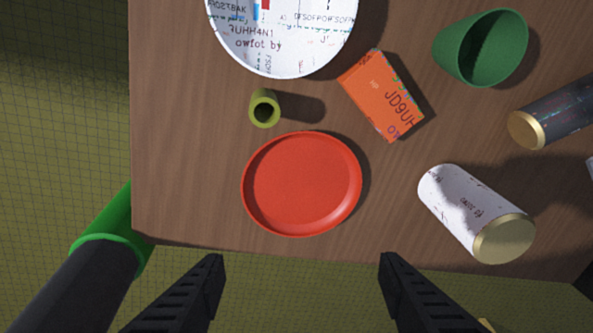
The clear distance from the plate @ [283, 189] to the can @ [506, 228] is 0.085 metres.
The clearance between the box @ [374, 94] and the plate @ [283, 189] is 0.039 metres.
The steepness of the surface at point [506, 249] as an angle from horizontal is 0°.
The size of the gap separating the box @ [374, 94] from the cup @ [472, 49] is 0.040 metres.
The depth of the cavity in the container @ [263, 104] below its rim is 0.050 metres.
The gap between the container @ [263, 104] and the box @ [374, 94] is 0.069 metres.
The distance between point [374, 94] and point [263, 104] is 0.121 metres.
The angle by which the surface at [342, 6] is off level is 52°.
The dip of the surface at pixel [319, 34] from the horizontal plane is 44°.
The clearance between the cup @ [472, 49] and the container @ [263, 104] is 0.166 metres.
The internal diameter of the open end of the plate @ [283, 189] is 0.147 metres.
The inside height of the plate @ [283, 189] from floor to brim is 0.013 metres.
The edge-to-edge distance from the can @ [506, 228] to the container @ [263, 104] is 0.217 metres.
